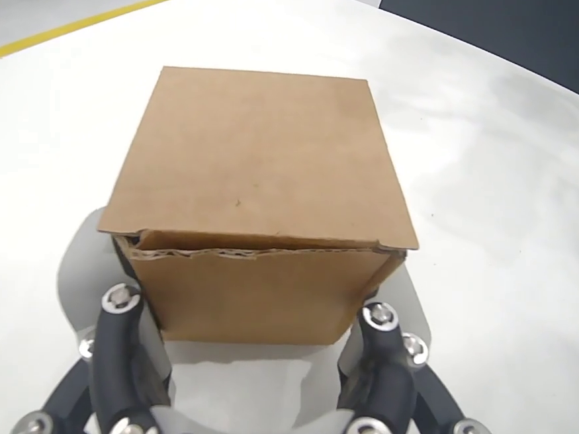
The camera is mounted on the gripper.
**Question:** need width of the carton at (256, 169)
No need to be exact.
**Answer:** 8 cm.

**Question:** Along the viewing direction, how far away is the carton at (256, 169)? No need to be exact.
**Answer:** 10 cm.

